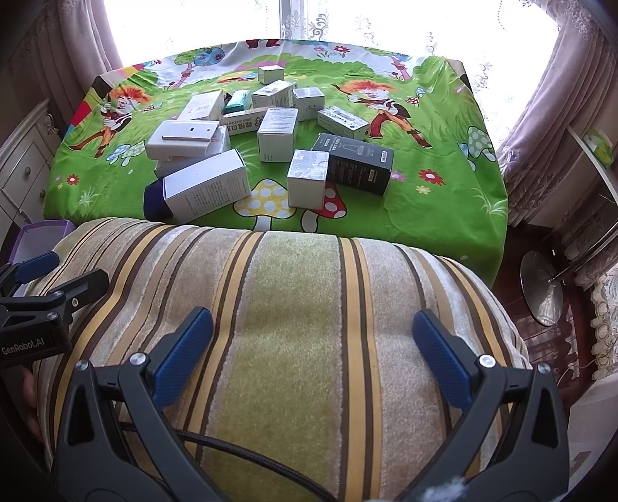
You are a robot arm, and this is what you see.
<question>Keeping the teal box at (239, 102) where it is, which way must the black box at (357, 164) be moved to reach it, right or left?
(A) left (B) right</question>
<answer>(A) left</answer>
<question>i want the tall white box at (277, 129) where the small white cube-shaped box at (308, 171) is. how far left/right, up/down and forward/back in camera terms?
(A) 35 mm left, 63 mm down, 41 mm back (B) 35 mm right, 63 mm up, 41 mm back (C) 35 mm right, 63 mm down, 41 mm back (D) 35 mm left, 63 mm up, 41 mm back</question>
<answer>(C) 35 mm right, 63 mm down, 41 mm back</answer>
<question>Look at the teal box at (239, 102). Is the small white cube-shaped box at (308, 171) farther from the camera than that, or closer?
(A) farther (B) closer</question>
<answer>(B) closer</answer>
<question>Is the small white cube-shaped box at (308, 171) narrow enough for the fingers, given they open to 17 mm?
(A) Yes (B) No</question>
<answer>(B) No</answer>
